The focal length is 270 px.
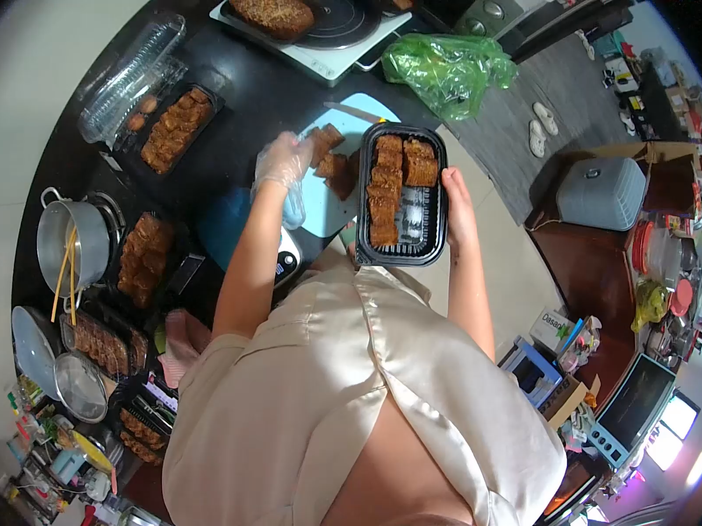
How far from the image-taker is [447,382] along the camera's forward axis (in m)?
0.204

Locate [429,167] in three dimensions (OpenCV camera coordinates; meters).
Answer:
(0.117, -0.141, 0.373)

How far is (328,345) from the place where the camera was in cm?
22.3

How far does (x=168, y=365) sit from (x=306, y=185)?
1.749 feet

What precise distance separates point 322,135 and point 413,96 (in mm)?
226

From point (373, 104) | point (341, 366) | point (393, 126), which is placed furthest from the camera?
point (373, 104)

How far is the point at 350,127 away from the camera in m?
0.475

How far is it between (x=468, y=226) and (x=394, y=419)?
0.972ft

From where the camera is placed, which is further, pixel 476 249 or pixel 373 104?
pixel 373 104

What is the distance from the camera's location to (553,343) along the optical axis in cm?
134.8

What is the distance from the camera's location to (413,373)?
221 millimetres

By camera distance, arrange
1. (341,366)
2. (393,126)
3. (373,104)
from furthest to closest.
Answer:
(373,104)
(393,126)
(341,366)

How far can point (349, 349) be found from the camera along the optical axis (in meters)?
0.228

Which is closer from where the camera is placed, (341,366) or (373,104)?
(341,366)

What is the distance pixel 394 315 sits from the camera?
10.53 inches

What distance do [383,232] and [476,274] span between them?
0.162m

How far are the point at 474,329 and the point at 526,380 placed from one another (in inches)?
78.27

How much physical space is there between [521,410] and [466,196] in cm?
31.0

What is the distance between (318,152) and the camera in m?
0.457

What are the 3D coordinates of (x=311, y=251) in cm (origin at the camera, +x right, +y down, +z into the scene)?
(-7.6, -2.3, 52.0)

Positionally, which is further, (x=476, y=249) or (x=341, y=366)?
(x=476, y=249)

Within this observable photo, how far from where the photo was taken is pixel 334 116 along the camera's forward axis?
1.536ft

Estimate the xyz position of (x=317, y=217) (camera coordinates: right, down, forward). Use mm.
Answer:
(-62, -86, 506)
